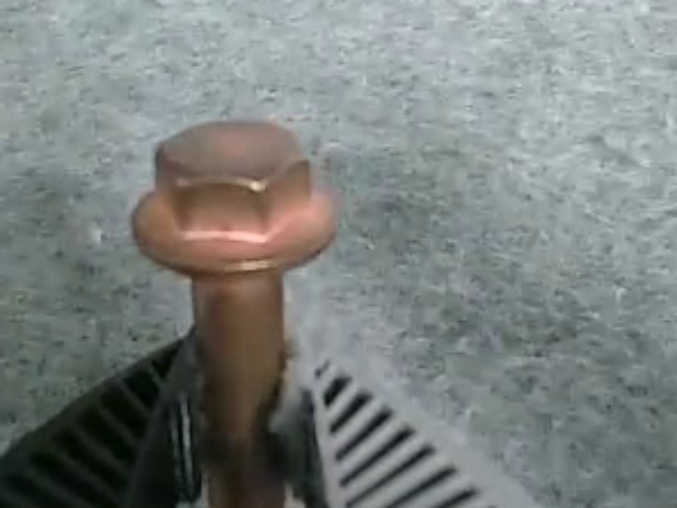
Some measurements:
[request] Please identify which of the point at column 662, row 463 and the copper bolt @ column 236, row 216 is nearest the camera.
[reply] copper bolt @ column 236, row 216
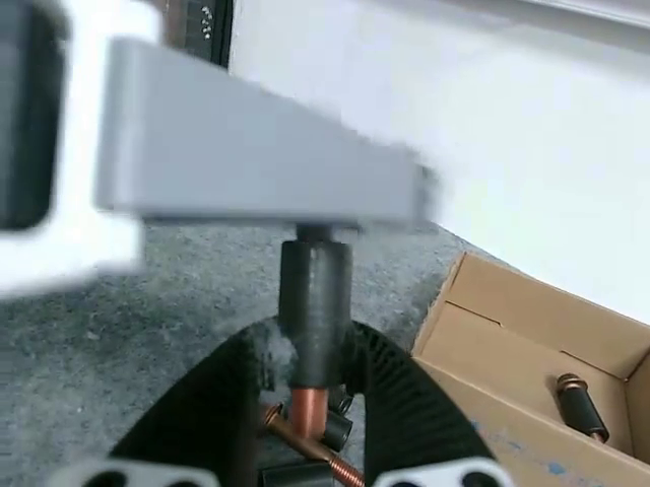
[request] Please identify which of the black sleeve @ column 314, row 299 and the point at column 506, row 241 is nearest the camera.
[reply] black sleeve @ column 314, row 299
